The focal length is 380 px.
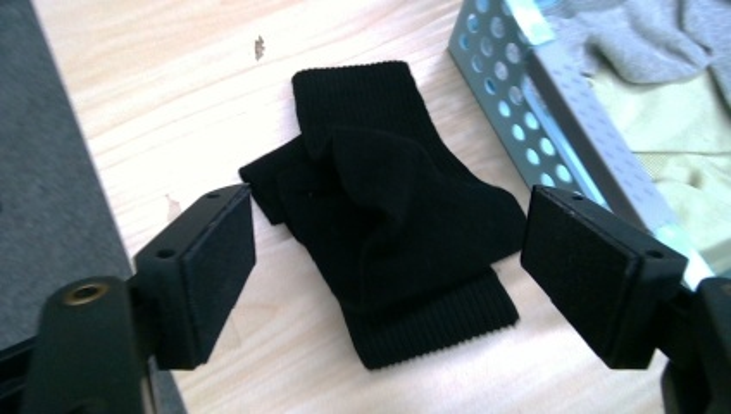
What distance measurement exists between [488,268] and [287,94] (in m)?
0.150

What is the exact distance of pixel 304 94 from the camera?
0.209m

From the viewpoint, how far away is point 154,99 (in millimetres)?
218

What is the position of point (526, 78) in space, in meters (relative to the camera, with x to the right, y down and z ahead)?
(0.075, -0.060, 0.173)

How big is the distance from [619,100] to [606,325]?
20.4 cm

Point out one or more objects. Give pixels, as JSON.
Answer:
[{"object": "plain black sock", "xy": [397, 225]}]

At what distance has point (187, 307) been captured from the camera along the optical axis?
0.234 ft

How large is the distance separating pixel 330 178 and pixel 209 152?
8.2 centimetres

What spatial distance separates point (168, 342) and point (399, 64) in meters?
0.191

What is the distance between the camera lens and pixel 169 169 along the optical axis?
0.690 feet

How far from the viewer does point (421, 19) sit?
238 millimetres

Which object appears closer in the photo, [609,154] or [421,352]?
[609,154]

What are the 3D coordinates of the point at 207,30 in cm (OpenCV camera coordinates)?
(-9.7, -10.9, 22.9)

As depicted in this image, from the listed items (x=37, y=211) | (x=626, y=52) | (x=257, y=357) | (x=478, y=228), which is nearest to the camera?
(x=478, y=228)

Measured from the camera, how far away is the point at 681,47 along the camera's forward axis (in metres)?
0.226

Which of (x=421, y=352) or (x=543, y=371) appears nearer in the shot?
(x=421, y=352)

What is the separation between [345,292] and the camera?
16.7 cm

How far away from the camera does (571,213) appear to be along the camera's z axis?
0.280 feet
